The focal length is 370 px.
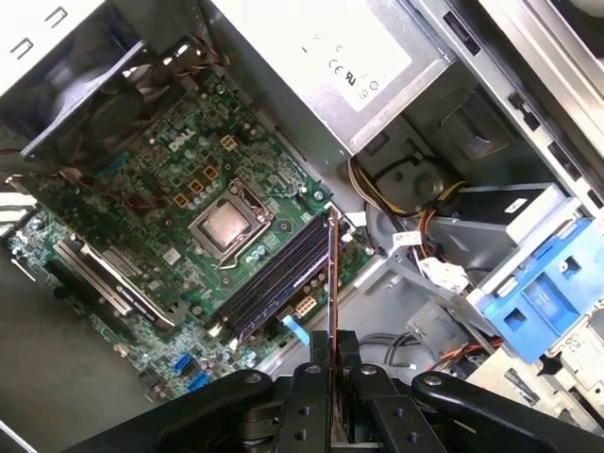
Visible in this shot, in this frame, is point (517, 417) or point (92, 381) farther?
point (92, 381)

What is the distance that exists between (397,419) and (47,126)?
220mm

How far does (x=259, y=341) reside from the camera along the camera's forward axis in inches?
14.02

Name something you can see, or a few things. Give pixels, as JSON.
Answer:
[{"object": "ram", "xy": [332, 274]}]

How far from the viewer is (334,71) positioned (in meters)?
0.204

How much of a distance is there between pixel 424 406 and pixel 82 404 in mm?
275

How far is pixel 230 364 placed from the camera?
0.357 metres

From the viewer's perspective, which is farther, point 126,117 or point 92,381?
point 92,381

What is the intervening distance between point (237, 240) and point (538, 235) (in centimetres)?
23.6

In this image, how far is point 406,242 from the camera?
0.337 m

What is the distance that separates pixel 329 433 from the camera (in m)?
0.082

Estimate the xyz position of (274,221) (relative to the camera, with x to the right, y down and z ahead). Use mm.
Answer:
(-27, -9, 349)

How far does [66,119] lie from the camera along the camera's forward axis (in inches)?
7.67

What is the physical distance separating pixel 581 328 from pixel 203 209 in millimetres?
297

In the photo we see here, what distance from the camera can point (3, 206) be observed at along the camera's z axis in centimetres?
29.0

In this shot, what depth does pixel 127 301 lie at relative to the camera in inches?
13.11

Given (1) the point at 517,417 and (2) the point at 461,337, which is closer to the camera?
(1) the point at 517,417

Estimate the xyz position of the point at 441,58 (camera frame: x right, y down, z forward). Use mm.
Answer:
(78, -96, 208)
